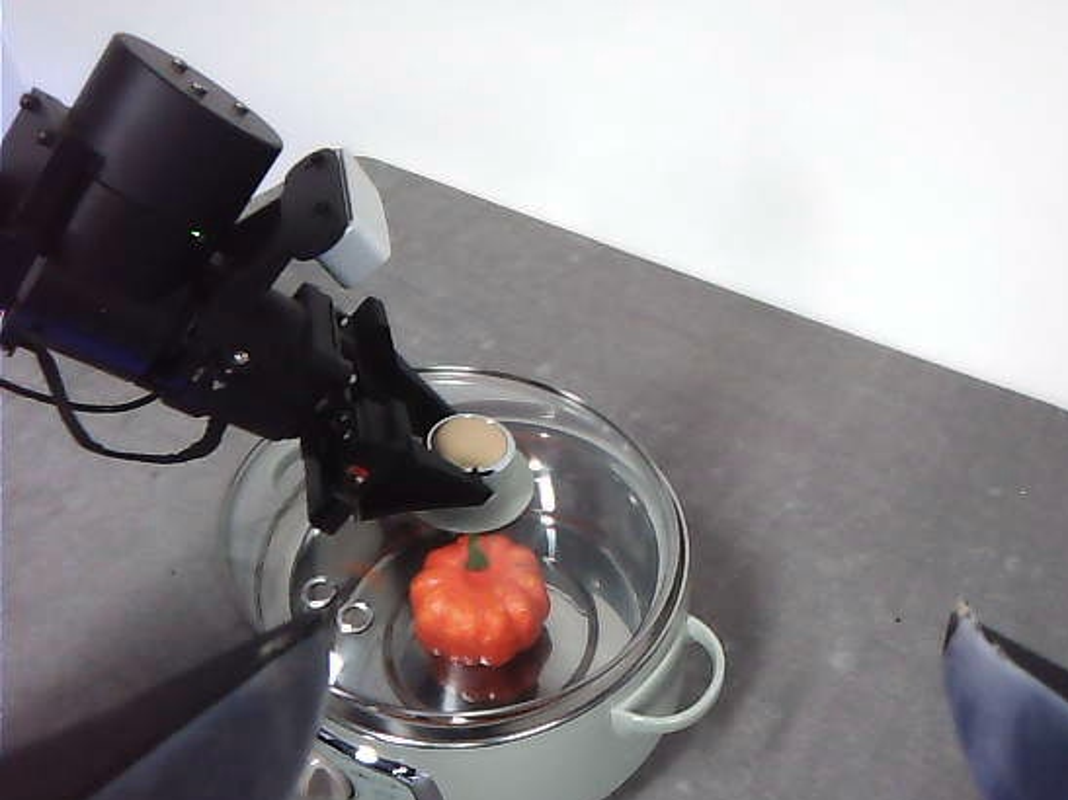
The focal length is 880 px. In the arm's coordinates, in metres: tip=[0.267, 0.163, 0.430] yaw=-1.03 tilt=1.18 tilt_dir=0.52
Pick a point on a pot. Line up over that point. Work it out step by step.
Pot: at (588, 763)
Where the gripper would land: below the picture
Offset right in the picture ≈ -0.001 m
Offset up in the picture ≈ 0.145 m
Picture right, in the arm's axes = (cos(yaw), sin(yaw)) = (cos(-1.03), sin(-1.03)) = (0.515, -0.857)
Picture up, in the arm's axes = (-sin(yaw), cos(yaw)) = (0.857, 0.515)
Move = offset right × picture right + offset up × picture up = -0.001 × (0.515, -0.857) + 0.145 × (0.857, 0.515) = (0.124, 0.076) m
Target = tip + move = (0.267, 0.163) + (0.124, 0.076) = (0.391, 0.239) m
Length of the move = √(0.124² + 0.076²) = 0.145 m
Lined up to begin with (within 0.02 m)? 0.145 ≥ 0.02, so no
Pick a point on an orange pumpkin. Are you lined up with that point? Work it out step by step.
Orange pumpkin: at (479, 596)
Where the gripper would land: below the picture
Offset right in the picture ≈ -0.069 m
Offset up in the picture ≈ 0.233 m
Picture right, in the arm's axes = (cos(yaw), sin(yaw)) = (cos(-1.03), sin(-1.03)) = (0.515, -0.857)
Picture up, in the arm's axes = (-sin(yaw), cos(yaw)) = (0.857, 0.515)
Move = offset right × picture right + offset up × picture up = -0.069 × (0.515, -0.857) + 0.233 × (0.857, 0.515) = (0.164, 0.179) m
Target = tip + move = (0.267, 0.163) + (0.164, 0.179) = (0.431, 0.342) m
Length of the move = √(0.164² + 0.179²) = 0.243 m
Lined up (within 0.02 m)? 0.243 ≥ 0.02, so no
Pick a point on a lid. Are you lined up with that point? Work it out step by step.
Lid: at (596, 498)
Where the gripper would land: below the picture
Offset right in the picture ≈ -0.006 m
Offset up in the picture ≈ 0.312 m
Picture right, in the arm's axes = (cos(yaw), sin(yaw)) = (cos(-1.03), sin(-1.03)) = (0.515, -0.857)
Picture up, in the arm's axes = (-sin(yaw), cos(yaw)) = (0.857, 0.515)
Move = offset right × picture right + offset up × picture up = -0.006 × (0.515, -0.857) + 0.312 × (0.857, 0.515) = (0.264, 0.166) m
Target = tip + move = (0.267, 0.163) + (0.264, 0.166) = (0.531, 0.329) m
Length of the move = √(0.264² + 0.166²) = 0.312 m
Lined up (within 0.02 m)? 0.312 ≥ 0.02, so no
